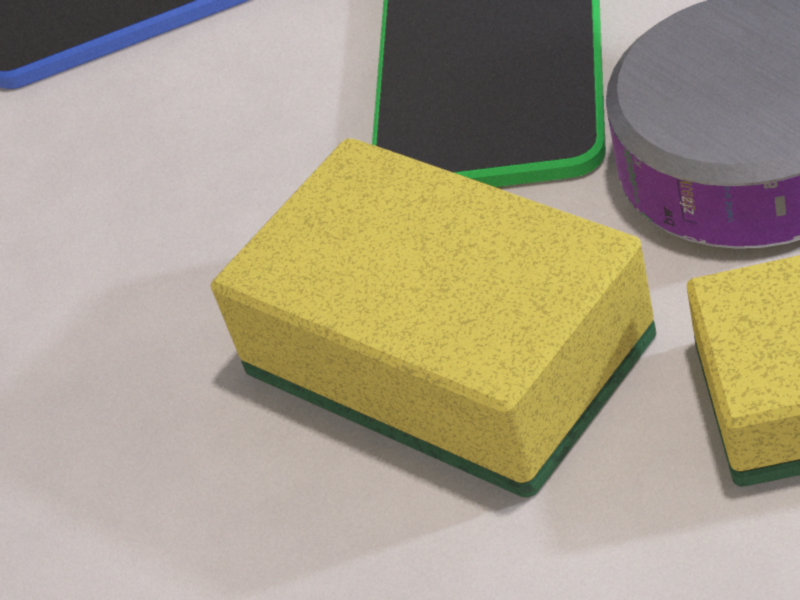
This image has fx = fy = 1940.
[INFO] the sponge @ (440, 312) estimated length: 113 millimeters
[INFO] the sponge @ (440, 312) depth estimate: 533 millimeters
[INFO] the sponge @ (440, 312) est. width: 78 millimeters
